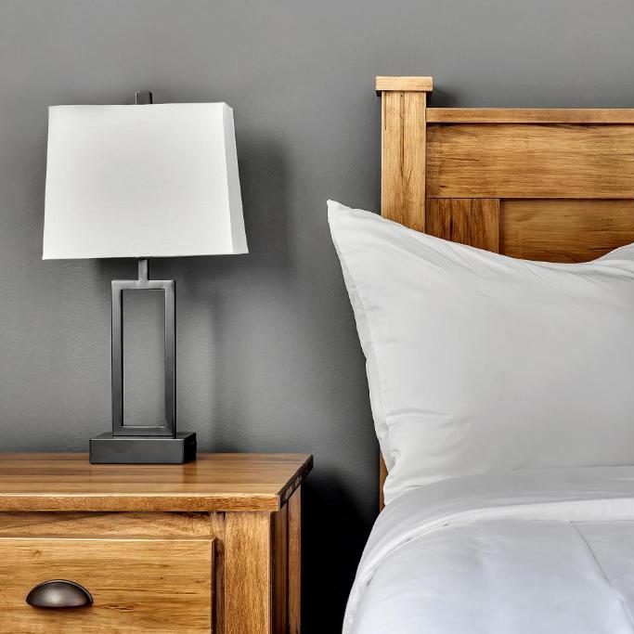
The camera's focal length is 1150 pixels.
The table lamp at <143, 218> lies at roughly 186.9 centimeters from the camera.
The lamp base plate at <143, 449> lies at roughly 191.9 centimeters from the camera.
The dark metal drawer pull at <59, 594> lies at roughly 168.2 centimeters from the camera.
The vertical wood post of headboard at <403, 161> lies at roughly 206.2 centimeters from the camera.
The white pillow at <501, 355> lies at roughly 173.0 centimeters from the camera.
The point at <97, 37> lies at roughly 213.4 centimeters from the camera.
